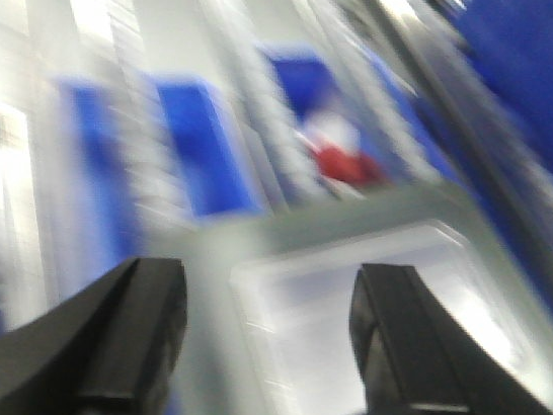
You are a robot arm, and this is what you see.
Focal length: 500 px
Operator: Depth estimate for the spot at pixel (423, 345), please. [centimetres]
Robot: 8.6 centimetres.
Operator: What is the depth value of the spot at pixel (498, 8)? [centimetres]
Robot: 65.6 centimetres.
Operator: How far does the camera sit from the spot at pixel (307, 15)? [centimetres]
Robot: 71.9 centimetres.
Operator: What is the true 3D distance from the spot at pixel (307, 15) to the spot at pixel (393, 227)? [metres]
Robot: 0.407 metres.
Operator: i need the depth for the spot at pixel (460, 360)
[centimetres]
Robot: 8.3 centimetres.
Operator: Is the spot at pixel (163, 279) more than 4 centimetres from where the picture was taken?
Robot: Yes.
